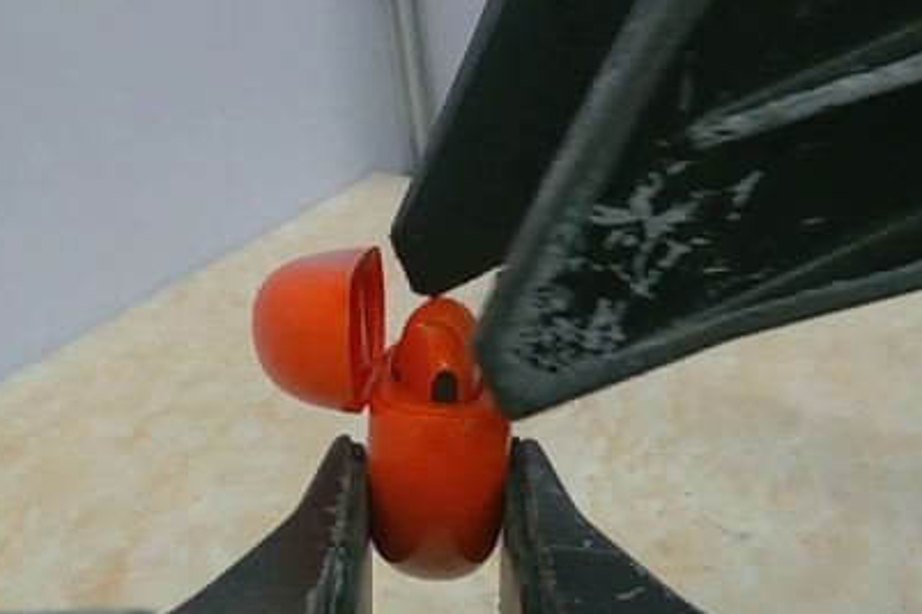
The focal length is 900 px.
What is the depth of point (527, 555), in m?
0.102
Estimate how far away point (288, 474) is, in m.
0.525
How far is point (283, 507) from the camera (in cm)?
50.1
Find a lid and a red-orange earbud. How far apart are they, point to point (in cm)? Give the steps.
Lid: at (323, 304), depth ≈ 11.8 cm
Red-orange earbud: at (435, 424), depth ≈ 11.5 cm
Offset in the image plane ≈ 2.1 cm
Depth offset = 11.8 − 11.5 = 0.3 cm
Total distance = √(offset in the image plane² + depth offset²) = √(2.1² + 0.3²) = 2.1 cm
